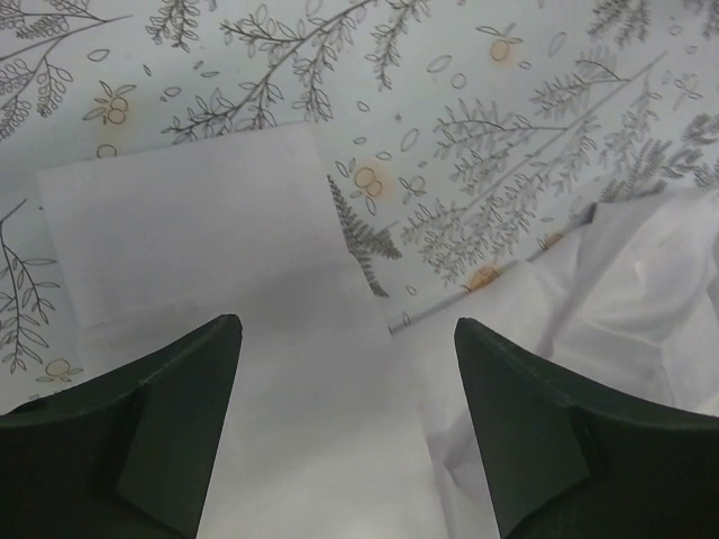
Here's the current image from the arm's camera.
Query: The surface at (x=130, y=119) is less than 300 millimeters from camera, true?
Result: yes
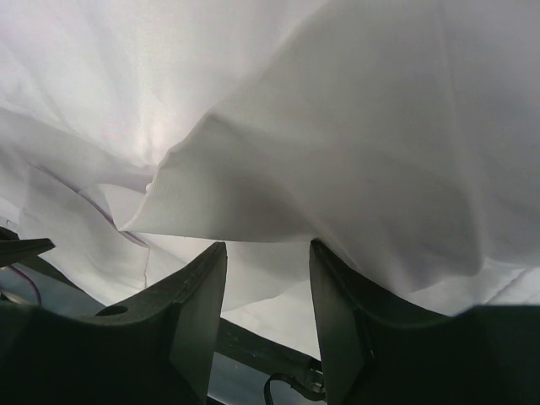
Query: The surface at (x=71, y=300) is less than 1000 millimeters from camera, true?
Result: yes
